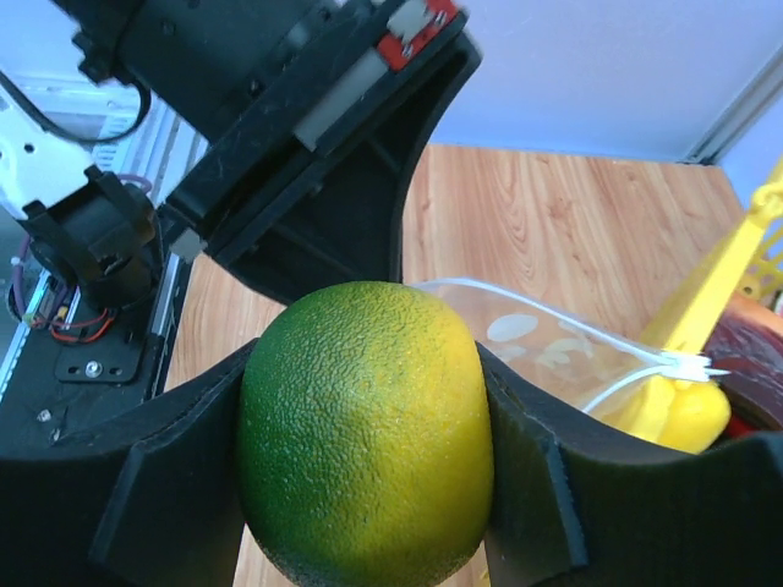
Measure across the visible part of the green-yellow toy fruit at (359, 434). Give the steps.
Physical size ≈ 5.6 cm
Endpoints: (237, 434), (491, 434)
Apparent size = 491 − 237 = 254 px
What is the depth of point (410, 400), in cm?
9.5
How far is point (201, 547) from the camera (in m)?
0.092
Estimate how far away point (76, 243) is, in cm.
34.8
